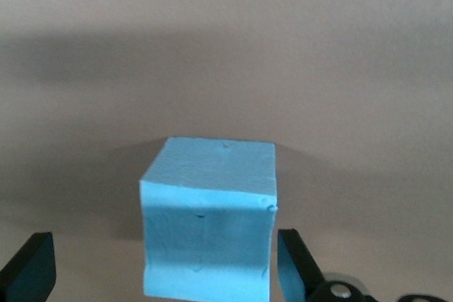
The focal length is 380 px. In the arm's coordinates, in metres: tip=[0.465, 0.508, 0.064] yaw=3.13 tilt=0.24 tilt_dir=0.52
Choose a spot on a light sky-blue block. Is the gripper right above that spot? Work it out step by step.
Light sky-blue block: at (210, 234)
Going straight down, the gripper lands at: (167, 240)
Error right in the image ≈ 0.019 m
Error up in the image ≈ 0.004 m
Image right, in the arm's axes = (cos(yaw), sin(yaw)) = (cos(3.13), sin(3.13)) = (-1.000, 0.012)
Image up, in the arm's axes = (-sin(yaw), cos(yaw)) = (-0.012, -1.000)
Move = error right * image right + error up * image up = 0.019 * (-1.000, 0.012) + 0.004 * (-0.012, -1.000) = (-0.019, -0.004) m
Target = tip + move = (0.465, 0.508) + (-0.019, -0.004) = (0.446, 0.504) m
Distance to move = sqrt((-0.019)^2 + (-0.004)^2) = 0.019 m
Lined up (within 0.02 m)? 0.019 < 0.02, so yes
